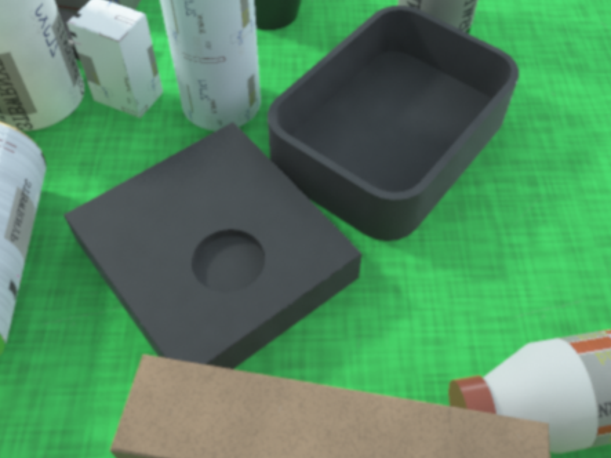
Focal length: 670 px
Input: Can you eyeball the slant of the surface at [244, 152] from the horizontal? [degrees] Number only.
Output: 0
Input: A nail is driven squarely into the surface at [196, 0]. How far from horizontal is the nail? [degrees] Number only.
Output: 0
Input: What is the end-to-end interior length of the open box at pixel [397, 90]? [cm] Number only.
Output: 14.1
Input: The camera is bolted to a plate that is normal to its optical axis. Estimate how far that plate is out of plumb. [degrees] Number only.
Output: 57
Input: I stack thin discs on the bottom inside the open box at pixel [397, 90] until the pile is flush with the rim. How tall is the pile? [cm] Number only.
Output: 3.8
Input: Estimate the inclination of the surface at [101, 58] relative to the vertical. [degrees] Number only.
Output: 0
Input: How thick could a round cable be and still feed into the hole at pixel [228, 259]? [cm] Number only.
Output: 3.9
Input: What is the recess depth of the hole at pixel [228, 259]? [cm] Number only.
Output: 0.7
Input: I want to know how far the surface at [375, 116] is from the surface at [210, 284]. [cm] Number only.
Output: 16.9
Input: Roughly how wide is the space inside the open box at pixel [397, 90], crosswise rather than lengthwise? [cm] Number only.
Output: 9.9
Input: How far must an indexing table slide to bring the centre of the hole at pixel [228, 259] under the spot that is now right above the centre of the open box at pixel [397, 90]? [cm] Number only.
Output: 14.9
